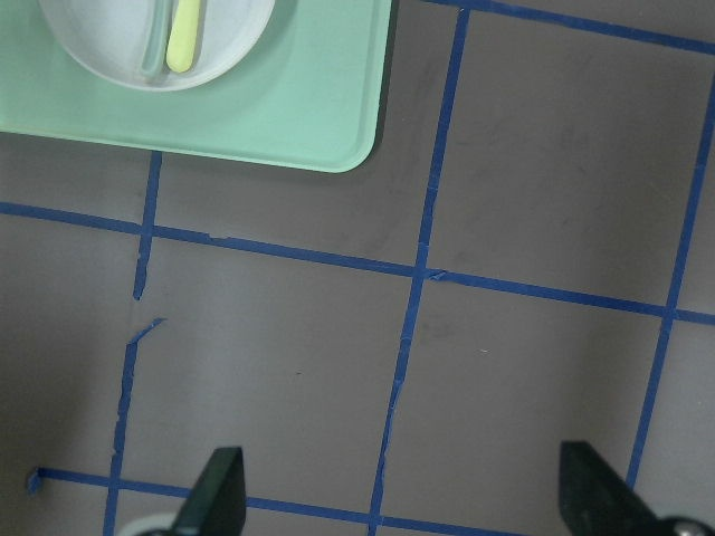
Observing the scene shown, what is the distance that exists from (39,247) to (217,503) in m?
0.42

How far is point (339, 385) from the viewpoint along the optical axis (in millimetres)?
478

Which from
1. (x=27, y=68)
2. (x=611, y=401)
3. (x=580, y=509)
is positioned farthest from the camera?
(x=611, y=401)

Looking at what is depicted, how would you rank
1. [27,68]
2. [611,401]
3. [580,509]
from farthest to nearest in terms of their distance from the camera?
[611,401] > [27,68] > [580,509]

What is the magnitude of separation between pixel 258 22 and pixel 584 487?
0.43 meters

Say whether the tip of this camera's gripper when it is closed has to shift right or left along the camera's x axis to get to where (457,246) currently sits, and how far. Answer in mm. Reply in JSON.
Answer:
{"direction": "right", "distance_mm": 77}

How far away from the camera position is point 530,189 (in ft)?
1.52

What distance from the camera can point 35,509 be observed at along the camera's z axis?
481 millimetres

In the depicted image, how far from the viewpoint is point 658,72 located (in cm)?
45.7

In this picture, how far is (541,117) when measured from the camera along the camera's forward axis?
18.04 inches

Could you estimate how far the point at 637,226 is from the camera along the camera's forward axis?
1.545ft

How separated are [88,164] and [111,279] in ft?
0.34

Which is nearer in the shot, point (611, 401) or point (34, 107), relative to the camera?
point (34, 107)

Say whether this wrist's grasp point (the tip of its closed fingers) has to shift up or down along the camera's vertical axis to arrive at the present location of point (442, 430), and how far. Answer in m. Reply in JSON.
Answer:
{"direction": "down", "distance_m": 0.093}

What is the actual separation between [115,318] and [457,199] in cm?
32.5

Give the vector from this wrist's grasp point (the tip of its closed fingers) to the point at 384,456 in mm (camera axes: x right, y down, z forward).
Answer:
(12, 117, 326)

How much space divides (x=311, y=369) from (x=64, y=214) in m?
0.26

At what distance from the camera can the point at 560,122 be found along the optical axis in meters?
0.46

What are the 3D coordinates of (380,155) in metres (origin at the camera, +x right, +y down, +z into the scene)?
(0.019, -0.101, 0.457)

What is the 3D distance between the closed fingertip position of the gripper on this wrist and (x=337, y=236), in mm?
317

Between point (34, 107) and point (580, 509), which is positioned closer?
point (580, 509)

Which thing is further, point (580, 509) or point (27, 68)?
point (27, 68)

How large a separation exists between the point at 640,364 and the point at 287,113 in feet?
1.30

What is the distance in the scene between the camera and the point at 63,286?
18.14 inches

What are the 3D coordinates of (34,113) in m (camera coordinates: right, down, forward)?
(-0.279, -0.135, 0.443)

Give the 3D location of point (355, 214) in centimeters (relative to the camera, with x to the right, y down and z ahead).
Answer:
(-0.3, -4.9, 46.2)

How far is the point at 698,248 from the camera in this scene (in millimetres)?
475
